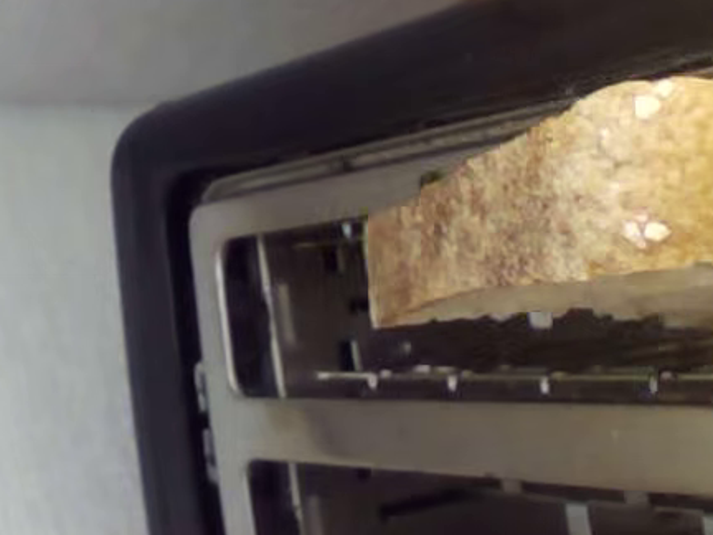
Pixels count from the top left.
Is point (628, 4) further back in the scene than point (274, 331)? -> no
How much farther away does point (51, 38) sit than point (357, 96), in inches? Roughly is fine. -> 7 inches
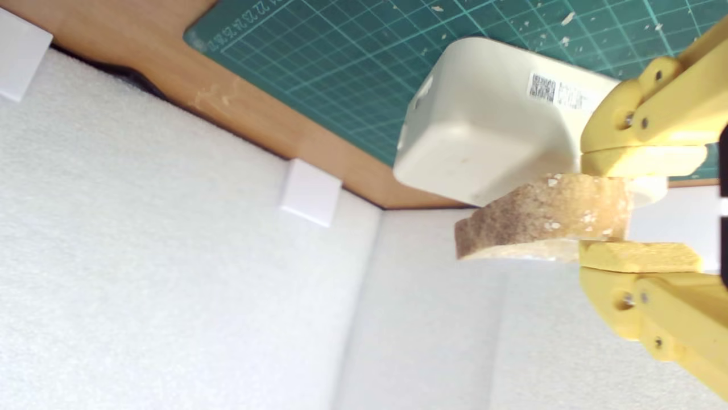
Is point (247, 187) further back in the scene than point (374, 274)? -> no
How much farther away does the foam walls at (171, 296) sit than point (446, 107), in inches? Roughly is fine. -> 8 inches
